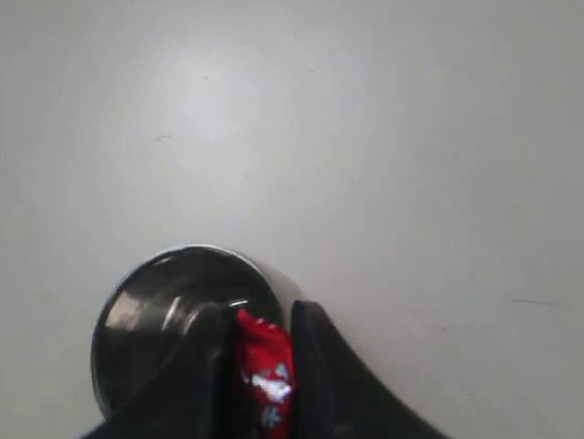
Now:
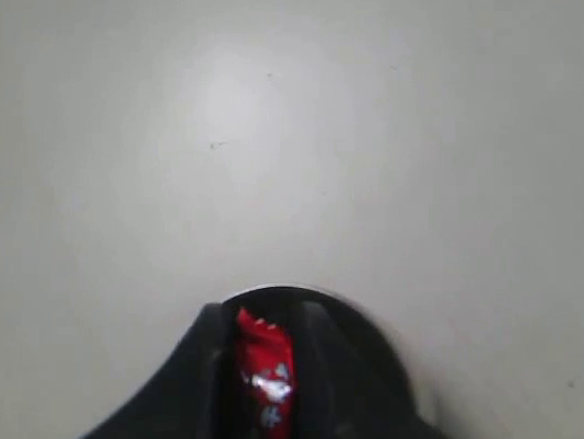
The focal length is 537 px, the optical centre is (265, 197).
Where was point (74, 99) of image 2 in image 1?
[37, 99]
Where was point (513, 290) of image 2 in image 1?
[397, 257]
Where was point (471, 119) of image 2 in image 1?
[371, 117]
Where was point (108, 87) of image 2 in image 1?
[67, 88]
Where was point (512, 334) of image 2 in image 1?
[394, 292]
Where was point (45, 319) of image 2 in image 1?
[11, 291]
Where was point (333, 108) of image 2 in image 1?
[260, 108]
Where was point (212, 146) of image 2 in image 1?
[158, 140]
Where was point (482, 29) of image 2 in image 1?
[383, 40]
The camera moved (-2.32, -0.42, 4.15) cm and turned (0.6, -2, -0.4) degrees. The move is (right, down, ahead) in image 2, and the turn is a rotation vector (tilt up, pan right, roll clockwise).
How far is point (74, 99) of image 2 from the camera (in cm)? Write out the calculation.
Same point in image 1: (37, 99)
Lens distortion: small
Without the rotation = (37, 99) rotated by (-0.6, 2, 0.4) degrees = (60, 105)
Parallax in x = 60 - 74 = -14 px
Pixels from centre = 60 - 265 = -205 px
Depth = (focal length * move right - pixels from centre * move ahead) / parallax = (537 * (-2.32) - (-205) * 4.15) / (-14) = (-1245.84 - (-850.75)) / (-14) = -395.09 / (-14) = 28.2 cm
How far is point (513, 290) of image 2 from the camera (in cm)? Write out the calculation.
Same point in image 1: (397, 257)
Lens distortion: small
Without the rotation = (397, 257) rotated by (-0.6, 2, 0.4) degrees = (417, 264)
Parallax in x = 417 - 513 = -96 px
Pixels from centre = 417 - 265 = 152 px
Depth = (focal length * move right - pixels from centre * move ahead) / parallax = (537 * (-2.32) - 152 * 4.15) / (-96) = (-1245.84 - 630.8) / (-96) = -1876.64 / (-96) = 19.5 cm
